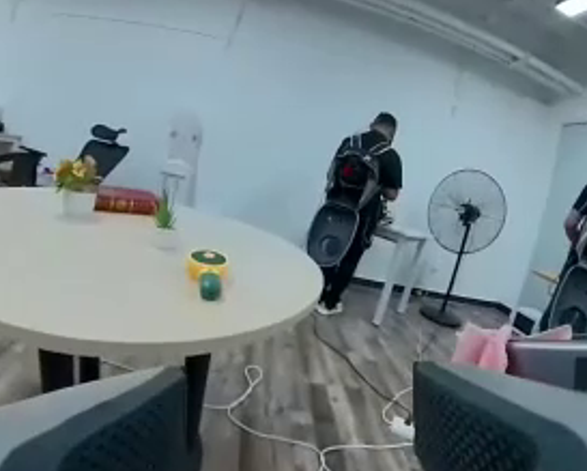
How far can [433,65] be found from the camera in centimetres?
313.0

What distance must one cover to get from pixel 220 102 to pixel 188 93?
333mm

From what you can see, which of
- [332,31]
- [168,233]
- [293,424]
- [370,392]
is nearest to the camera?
[168,233]

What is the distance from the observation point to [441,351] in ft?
7.389

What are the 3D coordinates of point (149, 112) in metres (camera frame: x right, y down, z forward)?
(-1.420, -1.187, 2.923)

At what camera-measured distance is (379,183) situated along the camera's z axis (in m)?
2.165

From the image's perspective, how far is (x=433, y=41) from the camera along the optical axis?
3089 mm

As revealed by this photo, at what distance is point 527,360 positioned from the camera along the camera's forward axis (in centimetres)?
17.7

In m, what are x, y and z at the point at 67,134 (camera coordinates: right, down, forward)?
(-2.322, -1.004, 2.878)

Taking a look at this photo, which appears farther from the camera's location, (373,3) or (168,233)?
(373,3)

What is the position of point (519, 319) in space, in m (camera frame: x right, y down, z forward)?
(2.313, 0.898, 2.931)

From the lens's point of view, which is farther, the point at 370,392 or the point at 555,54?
the point at 555,54

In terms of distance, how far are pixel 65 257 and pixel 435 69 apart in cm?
375.7

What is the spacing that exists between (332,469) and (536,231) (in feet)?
12.585

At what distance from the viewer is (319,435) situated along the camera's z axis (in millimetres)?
1226

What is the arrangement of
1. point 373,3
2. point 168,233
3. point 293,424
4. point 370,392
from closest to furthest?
point 168,233
point 293,424
point 370,392
point 373,3

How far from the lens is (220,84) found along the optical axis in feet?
9.694

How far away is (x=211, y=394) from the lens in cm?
132.6

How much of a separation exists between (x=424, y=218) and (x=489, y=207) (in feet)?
2.257

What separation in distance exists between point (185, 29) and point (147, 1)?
55.5 cm

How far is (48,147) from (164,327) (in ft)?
11.743

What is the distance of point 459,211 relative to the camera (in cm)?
286.3

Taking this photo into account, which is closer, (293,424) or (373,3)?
(293,424)
